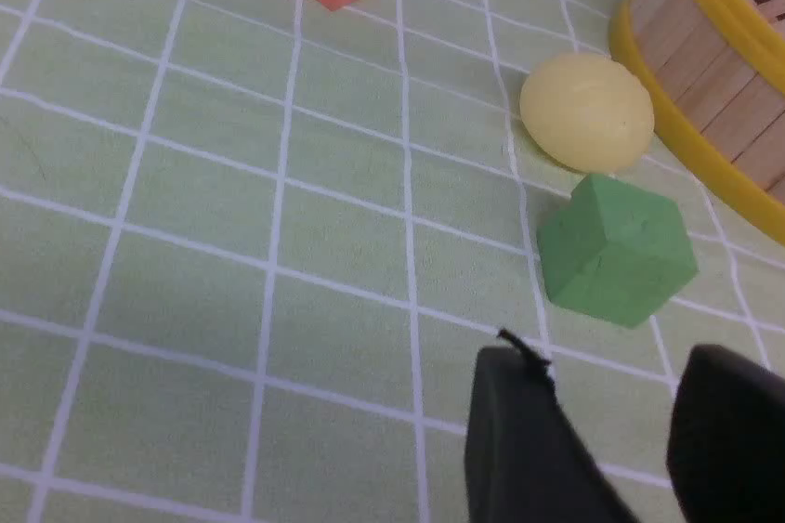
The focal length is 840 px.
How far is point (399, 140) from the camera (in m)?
0.318
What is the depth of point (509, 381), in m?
0.103
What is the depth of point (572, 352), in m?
0.278
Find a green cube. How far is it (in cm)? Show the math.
Location: (613, 241)
Edges: (595, 317), (638, 188)
Span in the image = sqrt((638 - 595)^2 + (317 - 188)^2) = 136 px
Actual span: about 4.6 cm
Depth = focal length * actual span / span in the image = 840 * 4.6 / 136 = 28.4 cm
